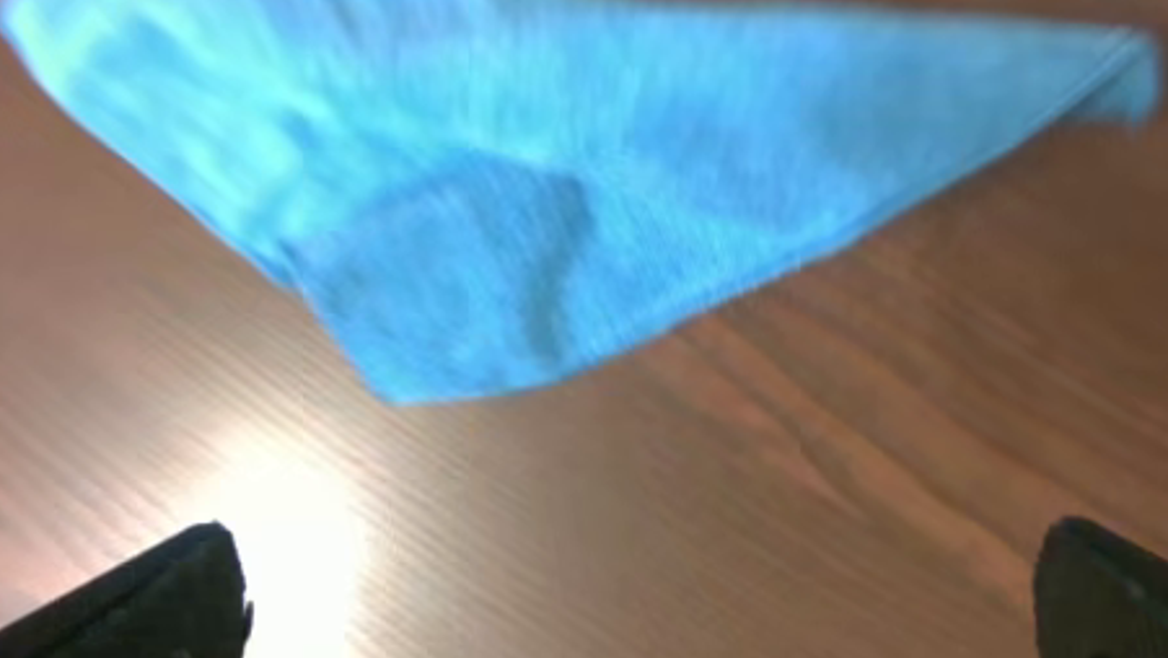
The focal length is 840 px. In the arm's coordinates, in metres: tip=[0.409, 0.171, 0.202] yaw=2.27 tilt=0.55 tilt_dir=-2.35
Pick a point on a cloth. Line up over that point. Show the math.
Cloth: at (516, 154)
Spot straight below the gripper: (663, 446)
Gap right in the image ≈ -0.055 m
Gap up in the image ≈ 0.107 m
Image right, in the arm's axes = (cos(yaw), sin(yaw)) = (cos(2.27), sin(2.27)) = (-0.644, 0.765)
Image up, in the arm's axes = (-sin(yaw), cos(yaw)) = (-0.765, -0.644)
Move = gap right × image right + gap up × image up = -0.055 × (-0.644, 0.765) + 0.107 × (-0.765, -0.644) = (-0.046, -0.111) m
Goal = tip + move = (0.409, 0.171) + (-0.046, -0.111) = (0.363, 0.060) m
Distance to move = √((-0.046)² + (-0.111)²) = 0.120 m
Lined up before the move (within 0.02 m)? 0.120 ≥ 0.02, so no
